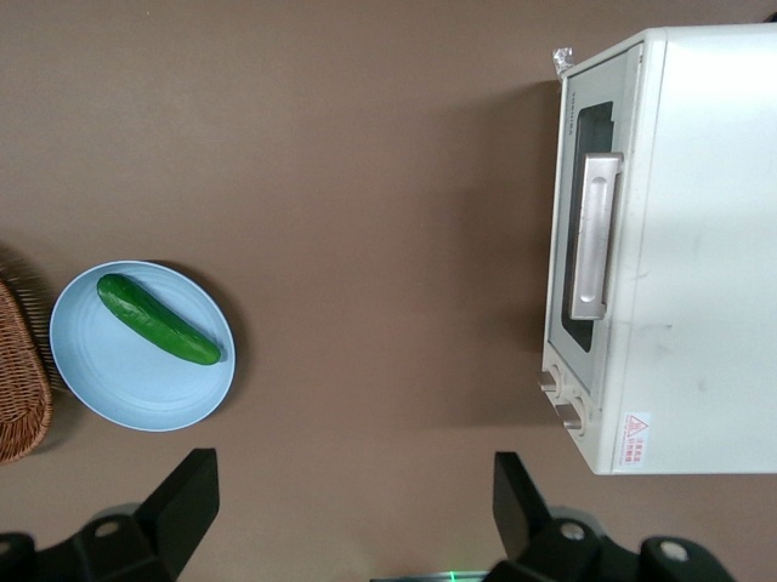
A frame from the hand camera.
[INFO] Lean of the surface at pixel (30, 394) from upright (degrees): 81
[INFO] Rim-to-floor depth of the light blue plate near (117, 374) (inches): 0.7
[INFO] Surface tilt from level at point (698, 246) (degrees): 2
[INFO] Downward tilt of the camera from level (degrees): 74
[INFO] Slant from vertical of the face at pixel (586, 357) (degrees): 4
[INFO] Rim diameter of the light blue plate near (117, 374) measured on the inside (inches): 8.3
